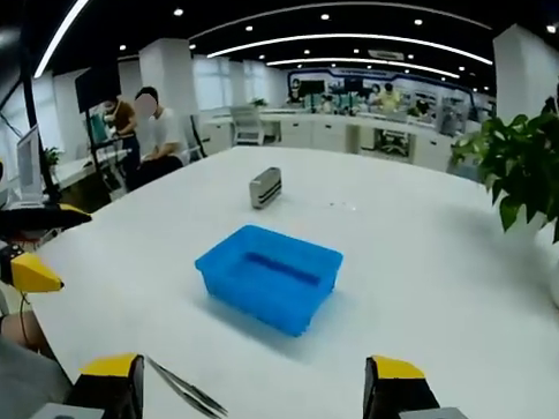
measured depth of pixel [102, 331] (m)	0.24
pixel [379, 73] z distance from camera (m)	4.64
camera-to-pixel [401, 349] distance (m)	0.23
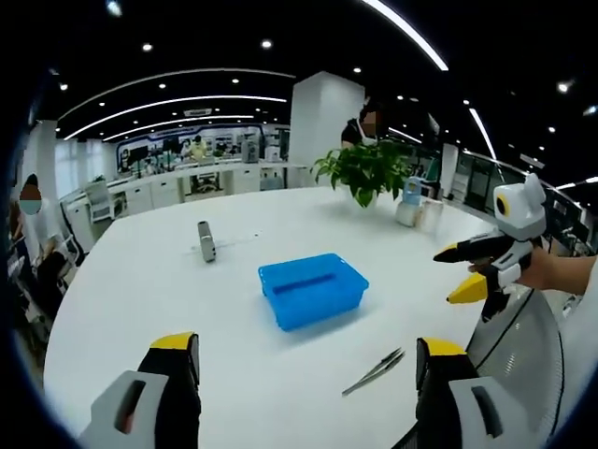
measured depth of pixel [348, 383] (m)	0.21
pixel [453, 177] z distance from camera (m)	4.51
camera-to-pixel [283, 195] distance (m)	1.03
